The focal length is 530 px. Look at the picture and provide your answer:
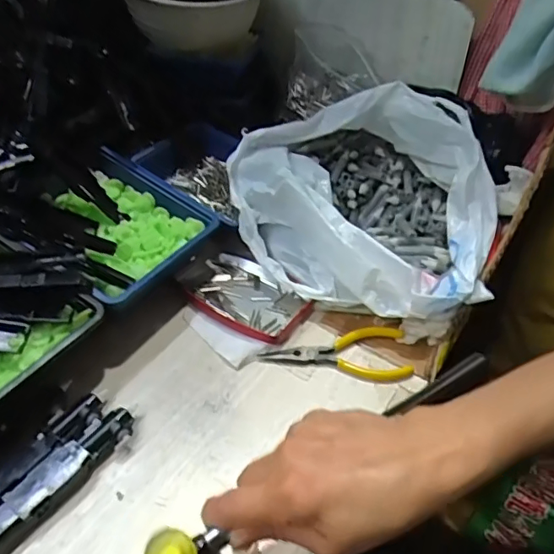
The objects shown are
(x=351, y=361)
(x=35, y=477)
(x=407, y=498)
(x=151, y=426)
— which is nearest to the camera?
(x=407, y=498)

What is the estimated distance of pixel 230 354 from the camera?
44.9 centimetres

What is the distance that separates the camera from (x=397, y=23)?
58.0 centimetres

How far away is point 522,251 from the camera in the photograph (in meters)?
0.538

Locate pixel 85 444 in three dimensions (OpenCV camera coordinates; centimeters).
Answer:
(-13.4, 11.8, 37.1)

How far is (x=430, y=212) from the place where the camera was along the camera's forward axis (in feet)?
1.809

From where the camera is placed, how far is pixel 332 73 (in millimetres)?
593

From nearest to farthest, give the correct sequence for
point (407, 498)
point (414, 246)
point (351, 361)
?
point (407, 498) → point (351, 361) → point (414, 246)

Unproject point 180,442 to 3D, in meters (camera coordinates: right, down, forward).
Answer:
(-0.071, 0.122, 0.390)

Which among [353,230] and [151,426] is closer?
[151,426]

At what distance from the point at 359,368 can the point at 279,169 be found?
19.9 centimetres

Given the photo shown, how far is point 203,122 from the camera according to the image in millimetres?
612

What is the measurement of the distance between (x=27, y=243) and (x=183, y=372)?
0.537 ft

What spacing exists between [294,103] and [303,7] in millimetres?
109

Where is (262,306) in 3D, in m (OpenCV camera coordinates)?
(-0.014, 0.028, 0.494)

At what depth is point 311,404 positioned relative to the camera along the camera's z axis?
42.6cm

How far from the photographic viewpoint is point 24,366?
0.376 meters

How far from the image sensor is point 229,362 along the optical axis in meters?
0.445

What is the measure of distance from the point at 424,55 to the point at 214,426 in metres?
0.445

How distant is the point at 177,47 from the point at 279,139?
6.39 inches

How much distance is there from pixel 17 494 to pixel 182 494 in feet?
0.342

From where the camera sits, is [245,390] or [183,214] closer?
[245,390]

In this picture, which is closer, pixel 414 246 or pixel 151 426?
pixel 151 426
